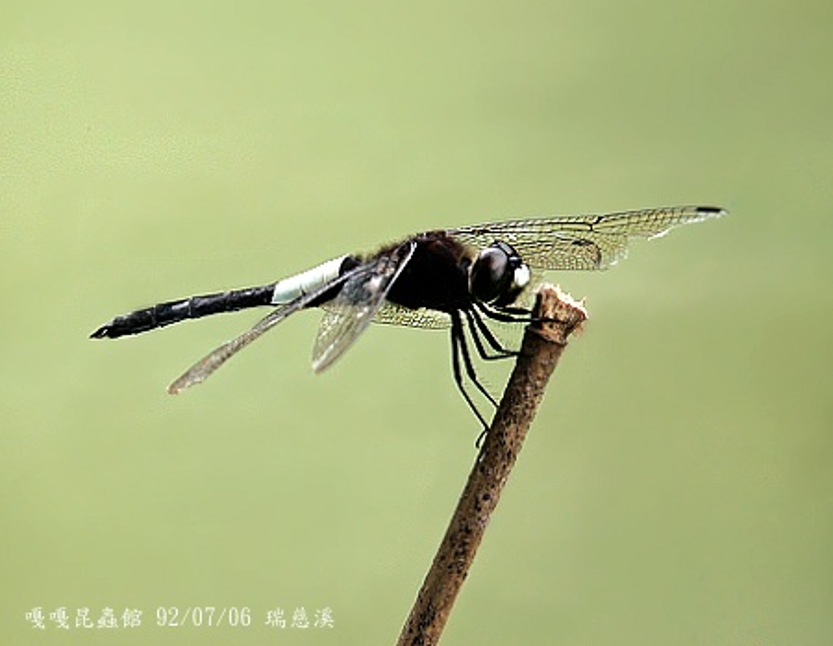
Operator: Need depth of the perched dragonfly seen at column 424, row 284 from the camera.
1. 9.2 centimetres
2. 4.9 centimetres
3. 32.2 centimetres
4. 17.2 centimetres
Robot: 4. 17.2 centimetres
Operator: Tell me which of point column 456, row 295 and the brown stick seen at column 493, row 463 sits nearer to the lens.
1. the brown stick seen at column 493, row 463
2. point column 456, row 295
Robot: 1. the brown stick seen at column 493, row 463
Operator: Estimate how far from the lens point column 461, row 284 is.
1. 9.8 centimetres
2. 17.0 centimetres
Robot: 2. 17.0 centimetres
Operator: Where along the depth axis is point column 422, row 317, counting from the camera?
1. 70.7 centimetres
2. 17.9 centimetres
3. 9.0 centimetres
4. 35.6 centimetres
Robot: 2. 17.9 centimetres
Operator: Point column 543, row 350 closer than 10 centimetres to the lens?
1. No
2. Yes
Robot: 1. No
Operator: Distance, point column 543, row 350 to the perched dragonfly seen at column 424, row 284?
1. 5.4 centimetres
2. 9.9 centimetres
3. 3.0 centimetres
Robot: 3. 3.0 centimetres
